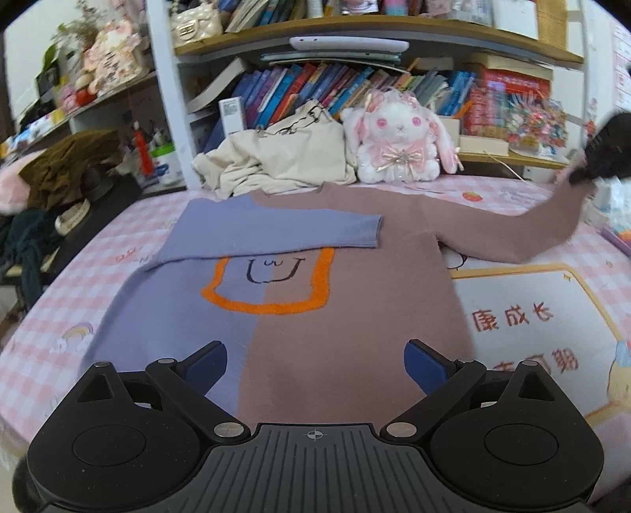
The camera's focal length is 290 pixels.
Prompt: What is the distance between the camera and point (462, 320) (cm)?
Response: About 23.8 cm.

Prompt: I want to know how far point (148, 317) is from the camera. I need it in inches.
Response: About 11.2 in.

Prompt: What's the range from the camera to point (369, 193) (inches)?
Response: About 17.8 in.

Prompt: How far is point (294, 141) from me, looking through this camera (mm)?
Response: About 529 mm.

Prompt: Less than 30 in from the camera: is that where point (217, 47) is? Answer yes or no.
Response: Yes.

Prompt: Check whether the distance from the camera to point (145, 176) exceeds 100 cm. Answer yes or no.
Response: No.

